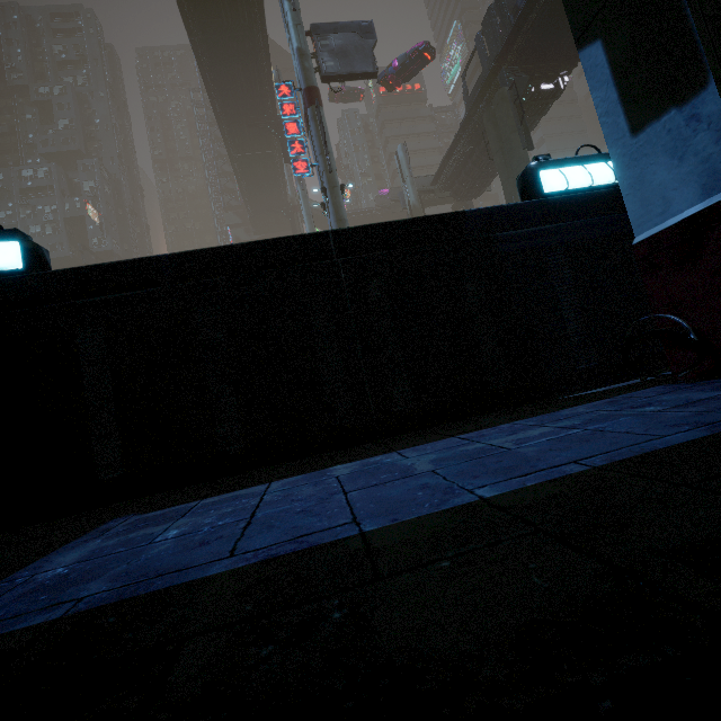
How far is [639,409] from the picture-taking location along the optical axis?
6.64 feet

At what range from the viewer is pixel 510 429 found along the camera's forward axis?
7.47 feet

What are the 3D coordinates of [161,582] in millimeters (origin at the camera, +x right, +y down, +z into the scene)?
(-584, 654, 1060)

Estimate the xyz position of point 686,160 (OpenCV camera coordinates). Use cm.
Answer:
(218, -134, 241)

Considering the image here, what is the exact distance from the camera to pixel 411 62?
26.4m

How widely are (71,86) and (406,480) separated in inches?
3397

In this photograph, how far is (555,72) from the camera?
68.6ft

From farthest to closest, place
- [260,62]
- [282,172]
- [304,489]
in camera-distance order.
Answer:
1. [282,172]
2. [260,62]
3. [304,489]

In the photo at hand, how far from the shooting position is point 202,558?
46.9 inches

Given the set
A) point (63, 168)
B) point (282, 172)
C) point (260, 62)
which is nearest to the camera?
point (260, 62)

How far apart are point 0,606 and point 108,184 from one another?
74.5 meters

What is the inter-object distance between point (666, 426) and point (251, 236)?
6236cm

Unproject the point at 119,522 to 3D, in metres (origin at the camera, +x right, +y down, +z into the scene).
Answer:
(-1.40, 0.94, 2.09)

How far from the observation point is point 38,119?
58.2 meters

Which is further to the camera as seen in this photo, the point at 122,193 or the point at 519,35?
the point at 122,193

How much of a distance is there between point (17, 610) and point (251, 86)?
133 feet

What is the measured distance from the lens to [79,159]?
58.2m

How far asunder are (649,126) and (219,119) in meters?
42.6

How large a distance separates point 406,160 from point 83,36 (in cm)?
6693

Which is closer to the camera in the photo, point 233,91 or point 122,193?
point 233,91

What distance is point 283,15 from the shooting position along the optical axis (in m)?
20.0

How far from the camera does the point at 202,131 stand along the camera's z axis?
65.7m

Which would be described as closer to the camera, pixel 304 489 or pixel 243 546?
pixel 243 546
